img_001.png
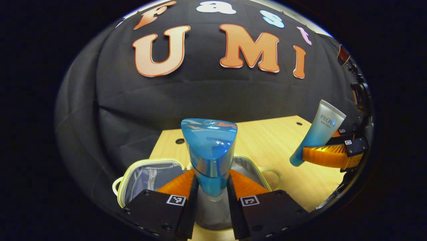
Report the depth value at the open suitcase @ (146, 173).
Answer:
Roughly 27.6 centimetres
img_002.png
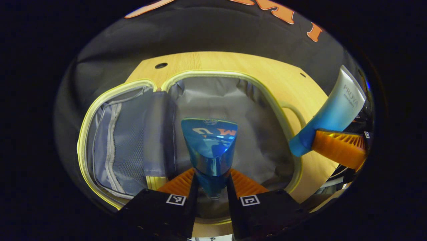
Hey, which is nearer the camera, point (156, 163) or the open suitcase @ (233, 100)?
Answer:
Point (156, 163)
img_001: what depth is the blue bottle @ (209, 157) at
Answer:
Roughly 7.1 centimetres
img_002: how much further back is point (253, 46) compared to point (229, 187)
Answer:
Roughly 32.4 centimetres
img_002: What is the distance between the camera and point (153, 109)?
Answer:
Roughly 14.7 centimetres
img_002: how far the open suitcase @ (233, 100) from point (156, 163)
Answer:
Roughly 22.5 centimetres
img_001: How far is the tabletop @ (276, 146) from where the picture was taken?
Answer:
Roughly 49.0 centimetres
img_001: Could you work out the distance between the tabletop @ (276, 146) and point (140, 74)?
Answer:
Roughly 85.9 centimetres
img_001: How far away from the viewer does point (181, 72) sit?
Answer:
Roughly 46.6 centimetres
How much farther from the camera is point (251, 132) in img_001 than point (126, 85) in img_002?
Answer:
45.0 centimetres
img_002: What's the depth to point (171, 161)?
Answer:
Roughly 13.6 centimetres
